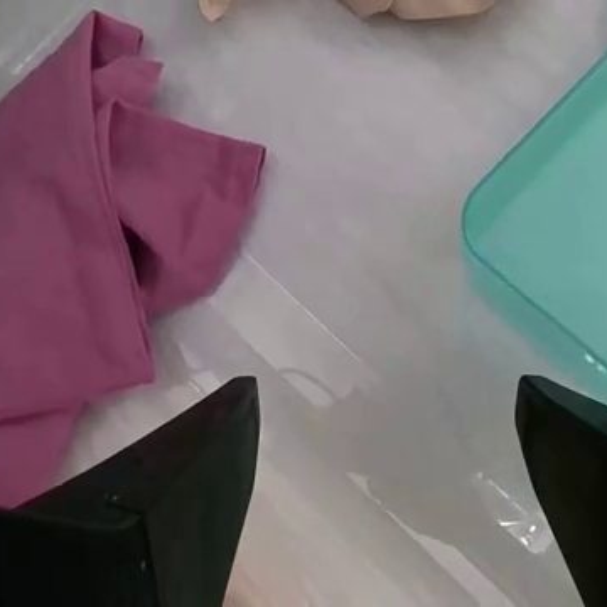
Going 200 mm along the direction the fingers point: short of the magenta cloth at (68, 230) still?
no
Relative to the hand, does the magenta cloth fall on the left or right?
left
